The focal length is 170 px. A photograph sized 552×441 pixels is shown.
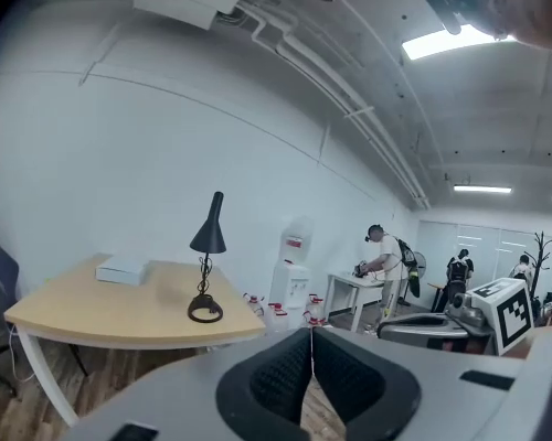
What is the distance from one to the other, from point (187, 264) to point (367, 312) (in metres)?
3.062

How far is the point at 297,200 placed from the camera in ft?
6.187

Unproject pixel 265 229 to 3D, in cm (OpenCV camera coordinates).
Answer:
(-10.8, 9.4, 169.8)

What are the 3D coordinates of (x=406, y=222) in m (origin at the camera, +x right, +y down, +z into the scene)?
(3.697, -0.044, 3.861)

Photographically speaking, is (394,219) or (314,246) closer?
(314,246)

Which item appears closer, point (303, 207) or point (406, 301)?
point (303, 207)

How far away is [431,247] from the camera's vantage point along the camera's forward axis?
130.49 inches

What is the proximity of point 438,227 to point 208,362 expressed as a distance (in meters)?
5.484

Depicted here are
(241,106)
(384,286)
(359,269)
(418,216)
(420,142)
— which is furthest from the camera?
(418,216)

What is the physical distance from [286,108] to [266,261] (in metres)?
1.729

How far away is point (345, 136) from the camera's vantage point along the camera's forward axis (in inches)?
90.04

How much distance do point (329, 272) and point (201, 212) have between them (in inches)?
71.18

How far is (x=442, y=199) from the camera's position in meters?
3.326

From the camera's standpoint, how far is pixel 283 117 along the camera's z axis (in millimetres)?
1752

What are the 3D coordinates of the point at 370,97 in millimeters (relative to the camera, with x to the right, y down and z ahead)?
(1448, -2109, 2189)

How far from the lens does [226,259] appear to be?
1.503 meters

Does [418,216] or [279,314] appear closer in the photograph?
[279,314]

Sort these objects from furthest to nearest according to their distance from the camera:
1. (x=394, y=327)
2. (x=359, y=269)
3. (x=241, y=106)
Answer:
(x=359, y=269)
(x=241, y=106)
(x=394, y=327)

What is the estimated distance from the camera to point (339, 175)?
2.242 metres

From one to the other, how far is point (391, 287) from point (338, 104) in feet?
7.712

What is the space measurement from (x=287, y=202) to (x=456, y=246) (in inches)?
183.53

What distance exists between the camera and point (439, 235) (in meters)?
3.192

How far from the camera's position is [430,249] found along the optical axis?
10.893 feet
